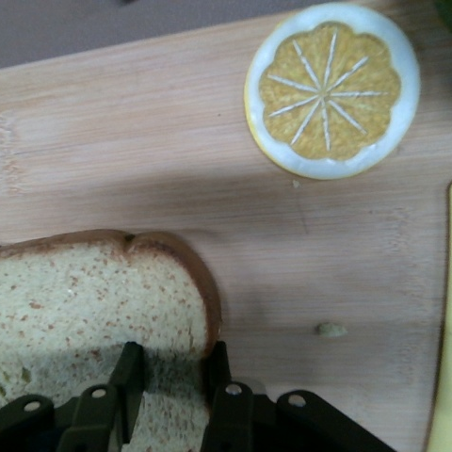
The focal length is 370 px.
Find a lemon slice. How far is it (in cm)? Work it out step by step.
Location: (332, 87)
Edges: (256, 53), (407, 128)
Apparent span = sqrt((407 - 256)^2 + (128 - 53)^2) = 169 px
Actual span ≈ 5.8 cm
Distance = focal length * actual span / apparent span = 370 * 5.8 / 169 = 12.7 cm
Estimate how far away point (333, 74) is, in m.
0.124
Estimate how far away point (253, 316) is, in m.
0.155
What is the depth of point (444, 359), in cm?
14.1
